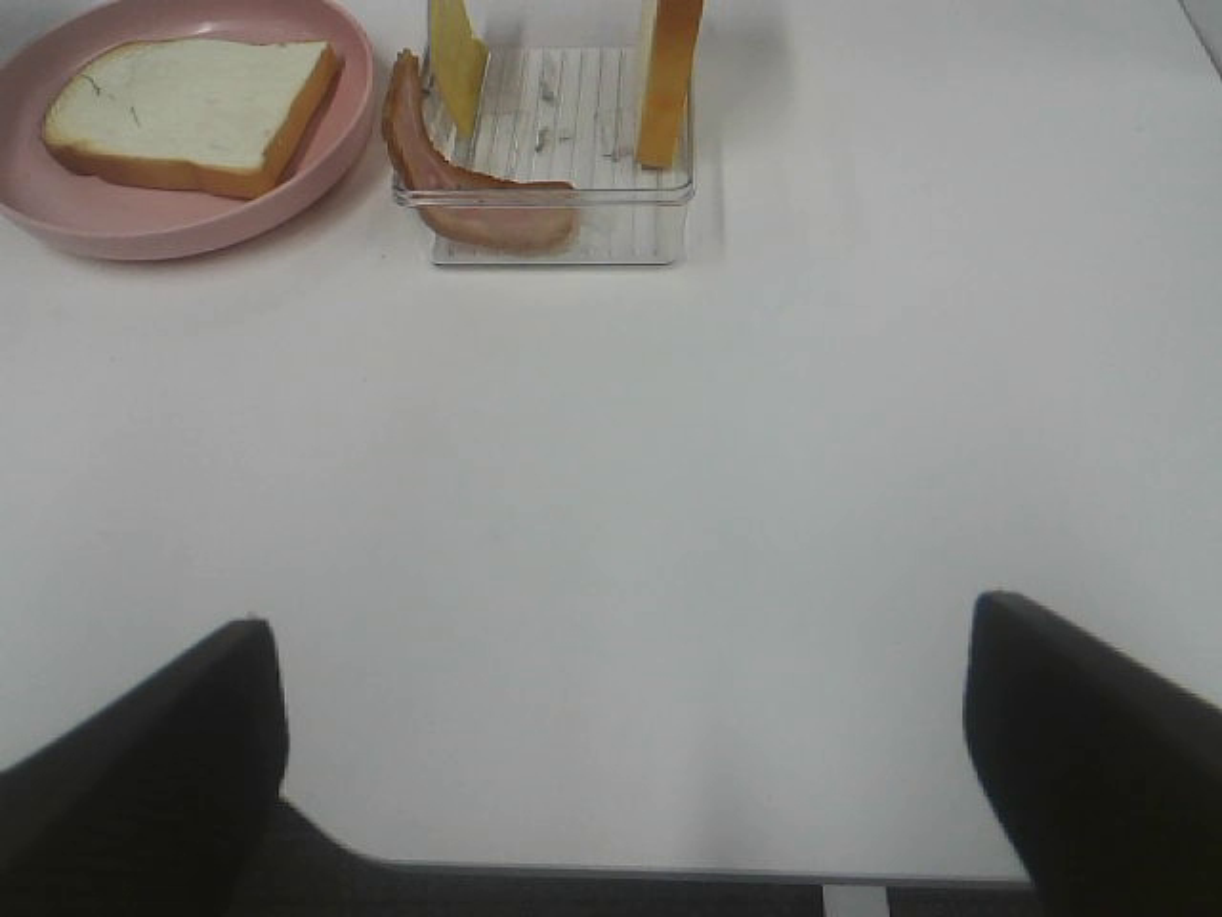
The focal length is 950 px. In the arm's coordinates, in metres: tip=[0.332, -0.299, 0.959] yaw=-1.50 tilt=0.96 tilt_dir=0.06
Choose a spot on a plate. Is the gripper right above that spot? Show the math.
Plate: at (96, 218)
Spot straight below the gripper: (583, 911)
Offset right in the picture ≈ -0.236 m
Offset up in the picture ≈ 0.301 m
Picture right, in the arm's axes = (cos(yaw), sin(yaw)) = (cos(-1.50), sin(-1.50)) = (0.071, -0.997)
Picture up, in the arm's axes = (-sin(yaw), cos(yaw)) = (0.997, 0.071)
Move = offset right × picture right + offset up × picture up = -0.236 × (0.071, -0.997) + 0.301 × (0.997, 0.071) = (0.283, 0.257) m
New position = tip + move = (0.332, -0.299) + (0.283, 0.257) = (0.615, -0.042) m
Distance to move = √(0.283² + 0.257²) = 0.382 m
Lined up (within 0.02 m)? 0.382 ≥ 0.02, so no
